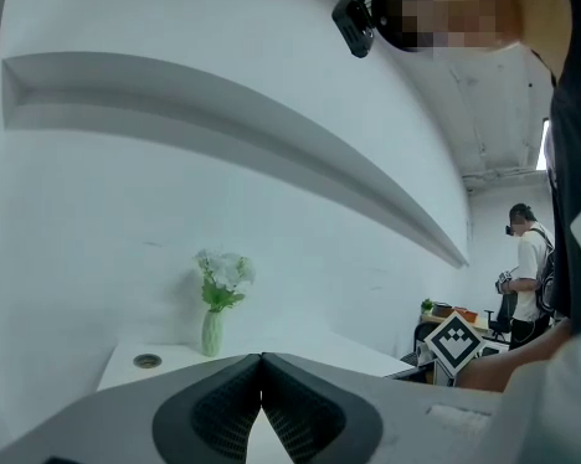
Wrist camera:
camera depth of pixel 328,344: 63.4 cm
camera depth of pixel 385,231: 110.9 cm
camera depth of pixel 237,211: 57.2 cm
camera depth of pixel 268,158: 65.8 cm
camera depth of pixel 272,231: 64.1 cm
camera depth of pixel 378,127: 86.5 cm
